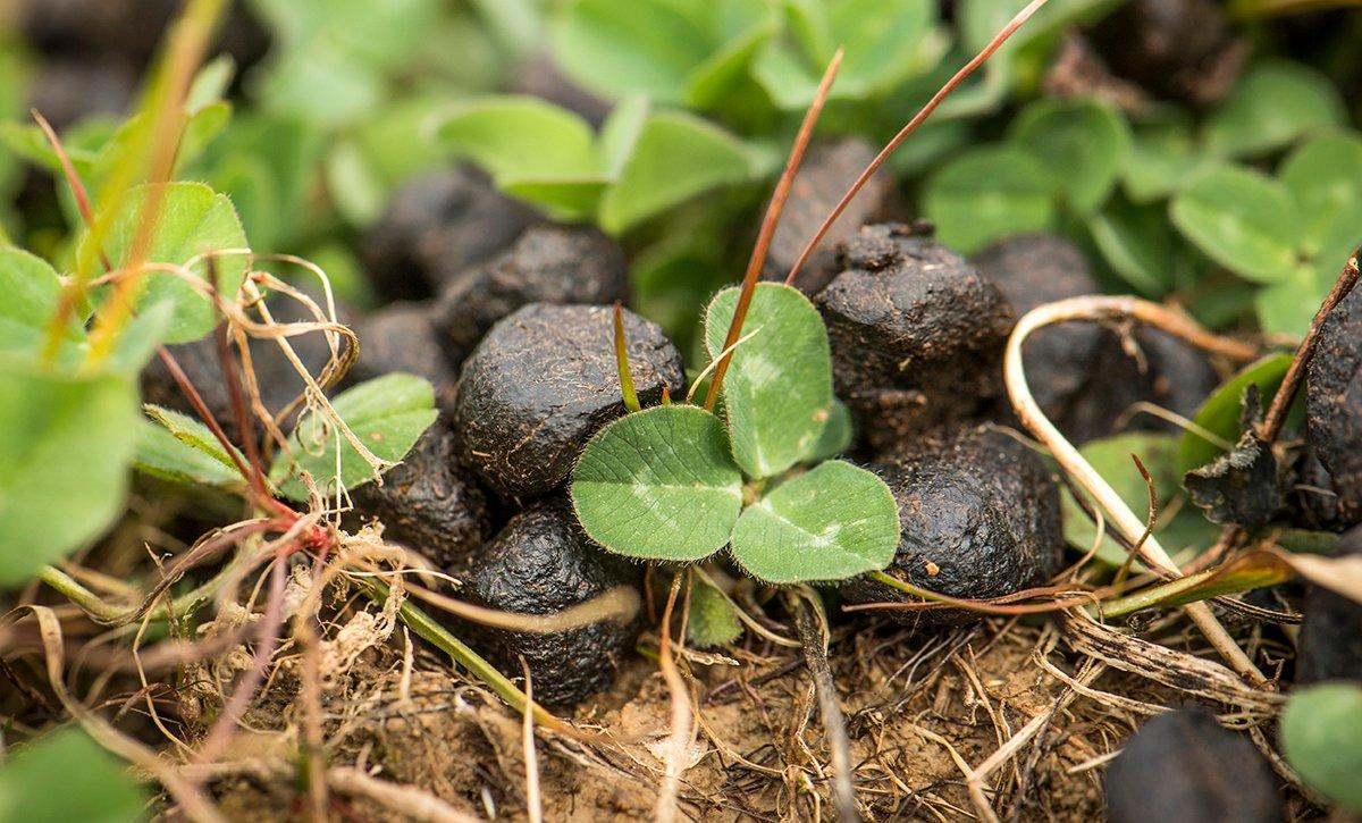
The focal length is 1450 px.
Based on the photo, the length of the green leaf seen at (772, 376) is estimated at 11 millimeters.
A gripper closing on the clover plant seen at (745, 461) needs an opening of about 17 millimeters.
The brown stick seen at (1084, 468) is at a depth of 87 millimeters.
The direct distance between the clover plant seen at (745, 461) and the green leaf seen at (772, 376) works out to 5 millimeters.
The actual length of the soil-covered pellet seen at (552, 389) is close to 14 millimeters.
